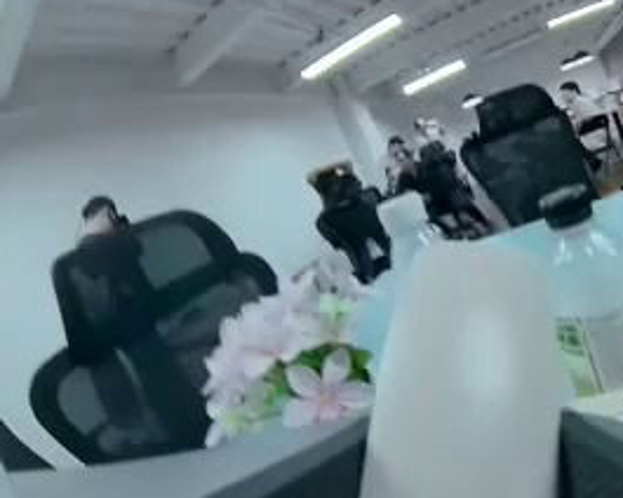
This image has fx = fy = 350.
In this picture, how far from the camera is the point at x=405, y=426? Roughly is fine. In this image, the depth of the point at x=405, y=426 is roughly 9 cm.
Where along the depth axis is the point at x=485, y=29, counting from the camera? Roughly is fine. From the lens, the point at x=485, y=29 is about 376 cm away.
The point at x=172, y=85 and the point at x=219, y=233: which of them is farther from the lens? In terms of distance to the camera, between the point at x=172, y=85 and the point at x=219, y=233 the larger belongs to the point at x=172, y=85.
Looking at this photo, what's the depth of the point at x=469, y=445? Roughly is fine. The distance between the lens and the point at x=469, y=445 is 8 cm.
